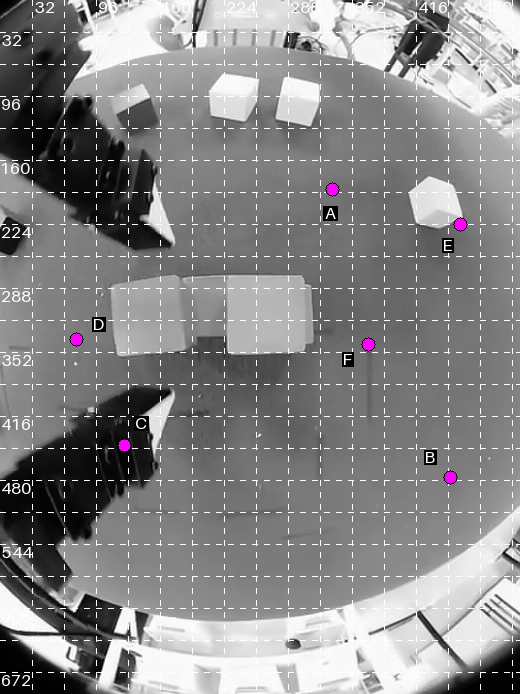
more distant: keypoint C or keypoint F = keypoint F
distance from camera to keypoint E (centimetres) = 16.7
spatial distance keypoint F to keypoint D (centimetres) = 19.9
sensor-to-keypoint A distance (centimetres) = 15.5
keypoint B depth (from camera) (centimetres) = 17.5
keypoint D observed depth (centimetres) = 14.4
